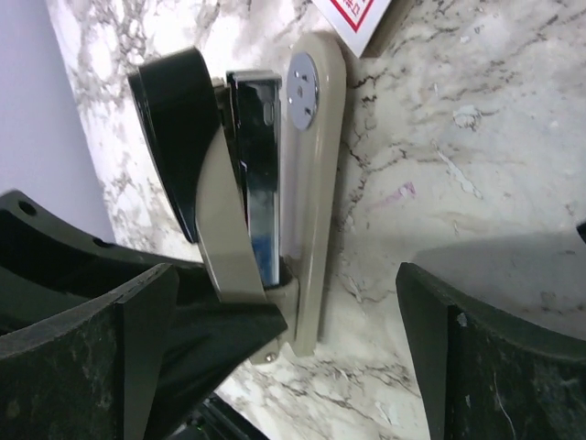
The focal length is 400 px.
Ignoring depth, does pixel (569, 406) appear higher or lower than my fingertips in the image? Pixel (569, 406) is lower in the image.
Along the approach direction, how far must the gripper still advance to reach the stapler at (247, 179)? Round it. Around 0.03 m to go.
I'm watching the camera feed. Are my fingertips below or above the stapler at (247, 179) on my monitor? The fingertips appear below the stapler at (247, 179) in the picture.
